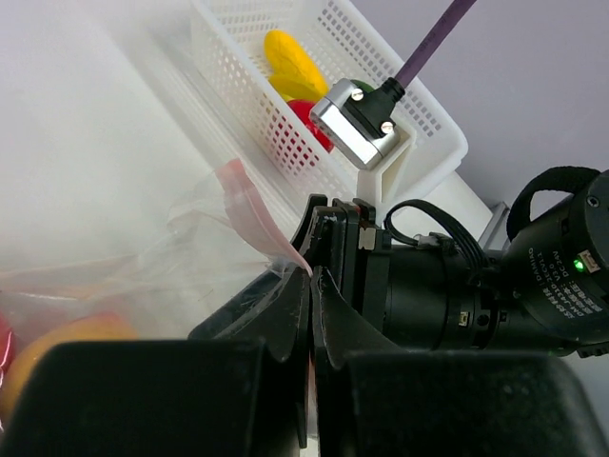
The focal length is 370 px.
Q: Depth to the spot at x=442, y=323, please.
1: 337 mm
2: 174 mm
A: 2
Q: What's the depth of the spot at x=113, y=104 in this frame?
1: 389 mm
2: 820 mm
3: 565 mm
A: 1
Q: What's the camera's distance to the spot at x=462, y=190?
1: 1334 mm
2: 314 mm
3: 647 mm
A: 3
Q: How far apart are the spot at x=338, y=314 and the spot at x=113, y=104 in real space, point to point?
1: 187 mm
2: 394 mm
A: 2
Q: What's the 3D distance the spot at x=374, y=241 to the spot at x=442, y=323?
1: 560 mm
2: 120 mm
3: 56 mm
4: 260 mm
A: 3
